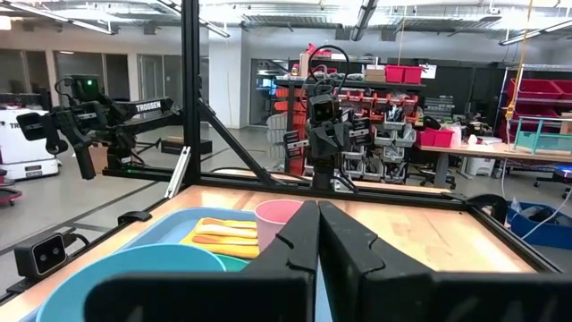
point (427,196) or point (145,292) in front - Point (145,292).
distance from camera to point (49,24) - 4.77 meters.
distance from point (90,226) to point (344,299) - 3.01 meters.
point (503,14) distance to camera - 3.91 meters.
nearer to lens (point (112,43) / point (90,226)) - Point (90,226).
